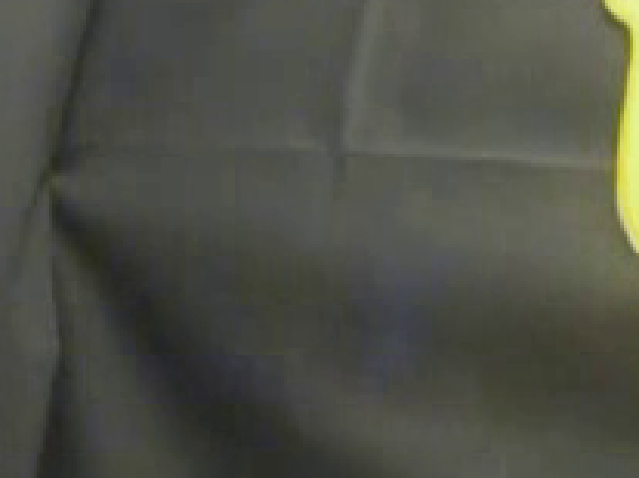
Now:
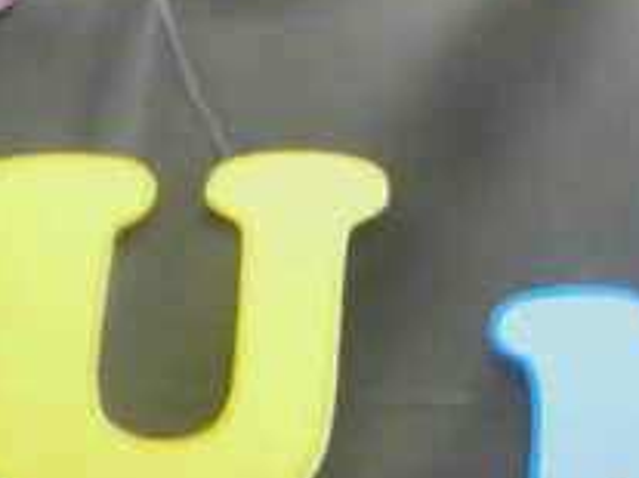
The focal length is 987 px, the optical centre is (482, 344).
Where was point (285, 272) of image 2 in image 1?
out of view
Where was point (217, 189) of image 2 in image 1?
out of view
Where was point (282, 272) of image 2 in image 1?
out of view
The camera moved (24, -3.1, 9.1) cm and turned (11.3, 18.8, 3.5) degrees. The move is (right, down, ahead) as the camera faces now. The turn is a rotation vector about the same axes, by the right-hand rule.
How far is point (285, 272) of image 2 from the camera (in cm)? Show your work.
Same point in image 1: out of view, so can't triangulate
Estimated depth ≈ 70.3 cm
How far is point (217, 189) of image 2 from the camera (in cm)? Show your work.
Same point in image 1: out of view, so can't triangulate
Estimated depth ≈ 70.4 cm
